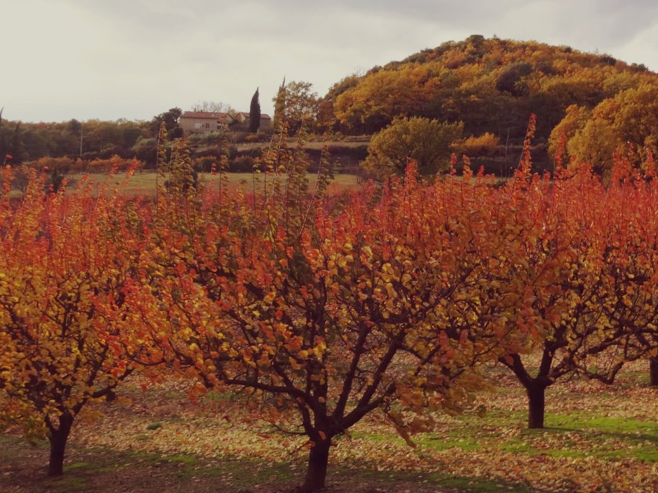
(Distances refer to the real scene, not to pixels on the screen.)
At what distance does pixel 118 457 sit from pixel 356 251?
37.4 ft

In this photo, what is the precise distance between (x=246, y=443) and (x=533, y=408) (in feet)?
29.4

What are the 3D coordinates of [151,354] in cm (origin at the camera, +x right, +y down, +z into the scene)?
(-340, 209, 1353)

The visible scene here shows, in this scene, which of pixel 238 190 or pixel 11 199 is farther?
pixel 11 199

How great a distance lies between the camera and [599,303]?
18.8 metres

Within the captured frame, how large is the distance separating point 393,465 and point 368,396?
4.68m

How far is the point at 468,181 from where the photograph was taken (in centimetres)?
1703

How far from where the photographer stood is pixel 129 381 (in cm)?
3143

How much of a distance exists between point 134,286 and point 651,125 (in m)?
71.6

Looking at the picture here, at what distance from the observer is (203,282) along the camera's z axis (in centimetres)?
1506

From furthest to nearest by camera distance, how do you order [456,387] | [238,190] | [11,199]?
[11,199], [238,190], [456,387]

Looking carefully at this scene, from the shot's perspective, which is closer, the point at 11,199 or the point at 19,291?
the point at 19,291

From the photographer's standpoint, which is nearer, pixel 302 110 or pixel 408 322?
pixel 408 322

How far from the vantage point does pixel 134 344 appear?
45.6 feet

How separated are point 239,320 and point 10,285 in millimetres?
7534

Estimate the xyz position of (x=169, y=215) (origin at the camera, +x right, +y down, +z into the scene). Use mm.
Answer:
(-3669, -730, 16105)

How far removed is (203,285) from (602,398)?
51.7 feet

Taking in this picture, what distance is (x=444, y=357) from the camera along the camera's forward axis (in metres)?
12.3

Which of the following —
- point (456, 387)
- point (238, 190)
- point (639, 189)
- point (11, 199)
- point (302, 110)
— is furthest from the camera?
point (11, 199)

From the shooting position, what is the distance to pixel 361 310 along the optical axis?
46.2 ft

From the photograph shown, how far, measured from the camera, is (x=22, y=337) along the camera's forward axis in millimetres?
18252

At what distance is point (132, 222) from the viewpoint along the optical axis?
1906 centimetres

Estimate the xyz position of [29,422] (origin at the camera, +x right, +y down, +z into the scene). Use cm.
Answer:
(-740, 438, 1763)
